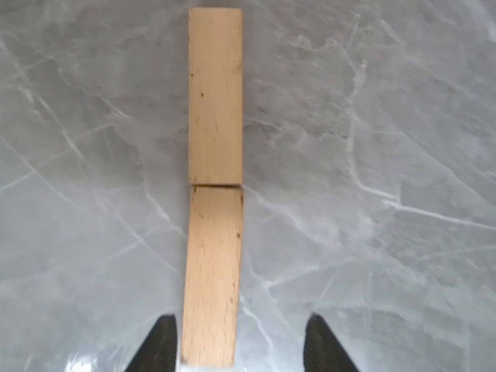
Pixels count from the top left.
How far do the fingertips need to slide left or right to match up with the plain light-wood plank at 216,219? Left 1.0 cm.
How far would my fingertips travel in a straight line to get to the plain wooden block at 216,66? About 10.2 cm.
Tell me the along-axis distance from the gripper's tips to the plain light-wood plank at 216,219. About 5.8 cm.
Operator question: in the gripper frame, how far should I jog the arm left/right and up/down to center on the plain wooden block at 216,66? Left 1.0 cm; up 5.1 cm.
